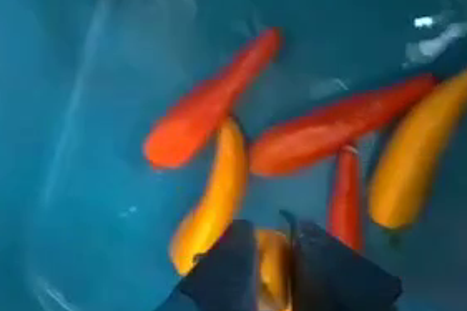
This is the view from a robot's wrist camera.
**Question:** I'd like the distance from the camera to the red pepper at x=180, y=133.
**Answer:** 0.163 meters

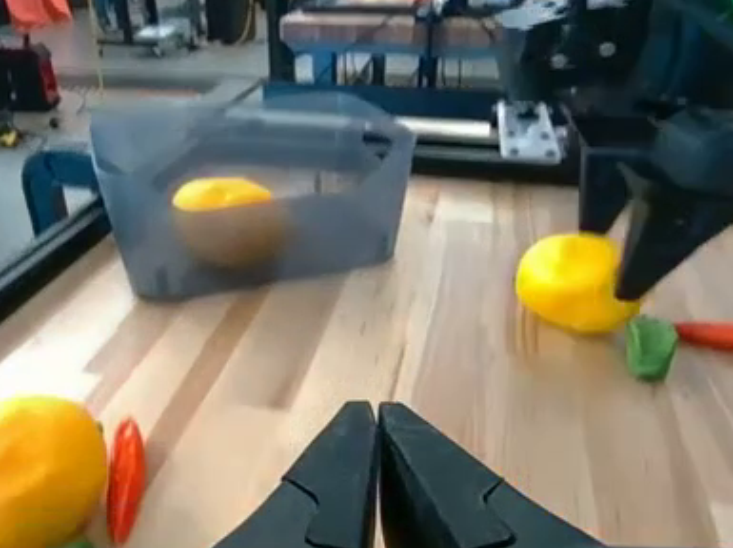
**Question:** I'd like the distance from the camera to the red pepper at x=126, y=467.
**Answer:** 0.252 meters

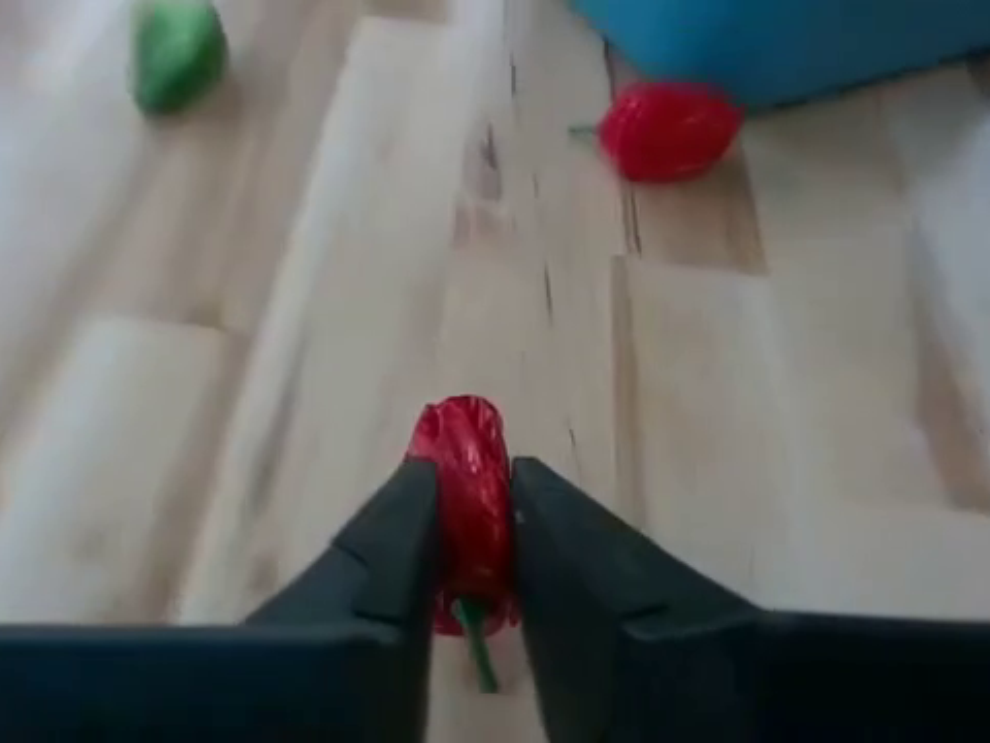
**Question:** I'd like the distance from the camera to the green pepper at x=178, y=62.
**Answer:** 0.199 meters

